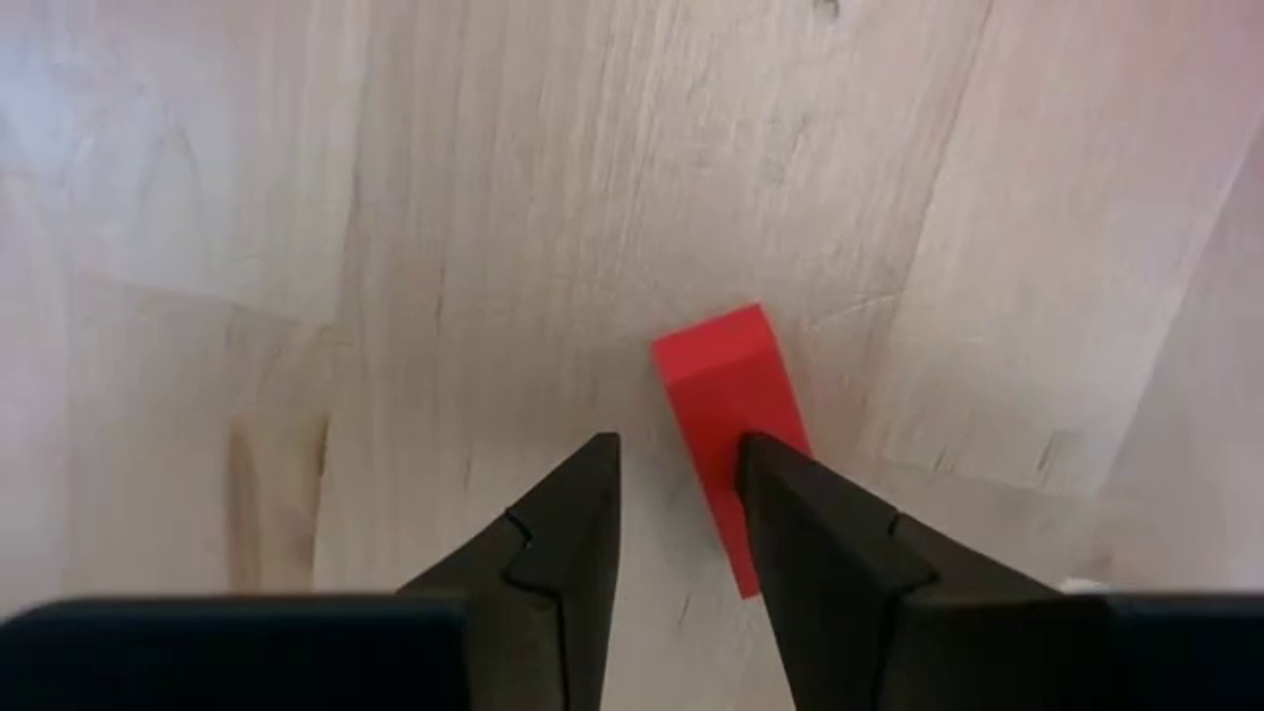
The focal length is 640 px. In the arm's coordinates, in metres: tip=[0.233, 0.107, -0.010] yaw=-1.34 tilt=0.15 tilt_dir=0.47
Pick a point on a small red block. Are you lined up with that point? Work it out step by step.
Small red block: at (721, 395)
Going straight down, the gripper lands at: (691, 461)
Error right in the picture: about 0.004 m
Error up in the picture: about 0.013 m
Picture right, in the arm's axes = (cos(yaw), sin(yaw)) = (cos(-1.34), sin(-1.34)) = (0.229, -0.973)
Picture up, in the arm's axes = (-sin(yaw), cos(yaw)) = (0.973, 0.229)
Move = error right * picture right + error up * picture up = 0.004 * (0.229, -0.973) + 0.013 * (0.973, 0.229) = (0.014, -0.001) m
Target = tip + move = (0.233, 0.107) + (0.014, -0.001) = (0.247, 0.106) m
Distance to move = sqrt(0.014^2 + (-0.001)^2) = 0.014 m
Lined up (within 0.02 m)? 0.014 < 0.02, so yes
